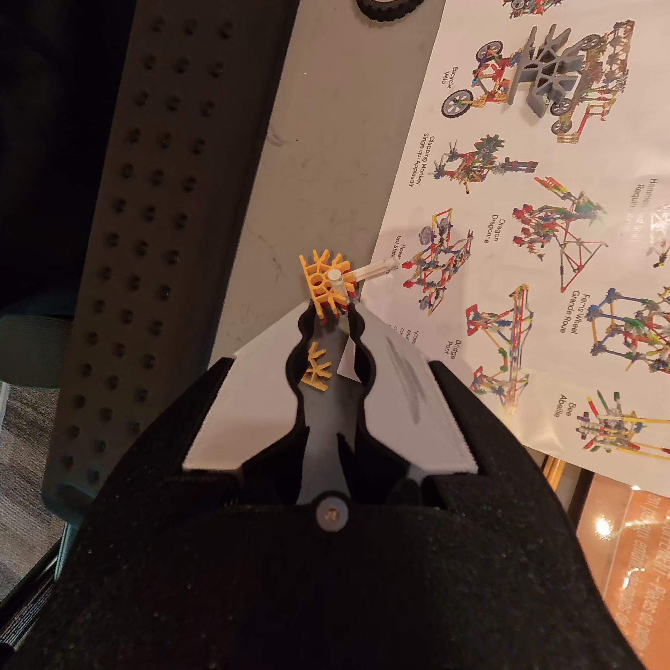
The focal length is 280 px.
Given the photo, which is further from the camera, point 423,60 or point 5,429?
point 5,429

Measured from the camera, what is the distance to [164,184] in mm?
168

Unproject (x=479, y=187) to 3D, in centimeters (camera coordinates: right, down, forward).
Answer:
(7.1, -7.3, 13.8)

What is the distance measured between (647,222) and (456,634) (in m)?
0.161

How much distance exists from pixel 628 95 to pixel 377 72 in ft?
0.380

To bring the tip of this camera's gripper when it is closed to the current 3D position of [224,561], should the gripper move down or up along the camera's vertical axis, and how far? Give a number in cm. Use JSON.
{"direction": "down", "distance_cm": 5.1}

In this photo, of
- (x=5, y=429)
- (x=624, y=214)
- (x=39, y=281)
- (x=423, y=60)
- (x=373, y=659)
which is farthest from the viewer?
(x=5, y=429)

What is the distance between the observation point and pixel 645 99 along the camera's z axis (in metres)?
0.117

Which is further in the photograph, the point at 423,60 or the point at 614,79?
the point at 423,60

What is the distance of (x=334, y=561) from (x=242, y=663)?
1.6 centimetres

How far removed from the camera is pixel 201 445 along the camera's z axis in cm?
6.8

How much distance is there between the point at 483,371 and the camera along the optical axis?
0.133 metres

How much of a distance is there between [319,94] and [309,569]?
0.706 ft

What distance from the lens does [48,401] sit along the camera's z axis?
1.272 meters

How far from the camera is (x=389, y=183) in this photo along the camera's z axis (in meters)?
0.153

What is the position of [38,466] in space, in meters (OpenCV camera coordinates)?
(-1.343, 0.593, 1.272)

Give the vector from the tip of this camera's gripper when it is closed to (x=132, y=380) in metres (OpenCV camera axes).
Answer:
(-0.127, 0.043, 0.023)

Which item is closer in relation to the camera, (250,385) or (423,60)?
(250,385)

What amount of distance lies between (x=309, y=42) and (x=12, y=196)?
0.200 m

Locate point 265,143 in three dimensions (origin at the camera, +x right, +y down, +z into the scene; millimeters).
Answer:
(-43, -119, 175)

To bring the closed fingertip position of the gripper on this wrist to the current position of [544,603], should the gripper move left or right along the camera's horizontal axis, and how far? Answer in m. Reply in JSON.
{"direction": "right", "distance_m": 0.031}

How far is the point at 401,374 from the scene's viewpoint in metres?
0.091

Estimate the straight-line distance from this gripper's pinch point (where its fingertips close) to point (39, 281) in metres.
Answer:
0.221

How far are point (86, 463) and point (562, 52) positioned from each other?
0.345 m

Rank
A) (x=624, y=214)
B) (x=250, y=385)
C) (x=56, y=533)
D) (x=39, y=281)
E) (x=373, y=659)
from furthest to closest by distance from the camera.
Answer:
(x=56, y=533), (x=39, y=281), (x=624, y=214), (x=250, y=385), (x=373, y=659)

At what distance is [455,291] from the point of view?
14.0 centimetres

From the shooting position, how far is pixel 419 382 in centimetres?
8.7
